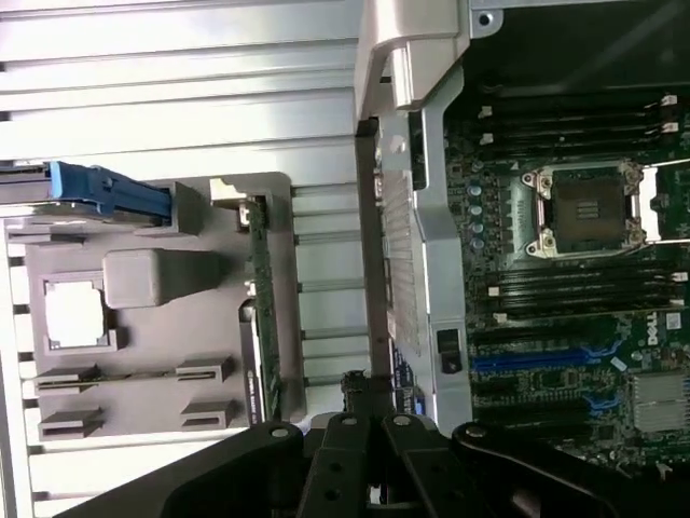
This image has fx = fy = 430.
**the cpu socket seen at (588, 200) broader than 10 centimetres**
no

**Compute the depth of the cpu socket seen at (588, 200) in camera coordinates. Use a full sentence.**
Measured from the camera, the cpu socket seen at (588, 200) is 33.6 centimetres away.

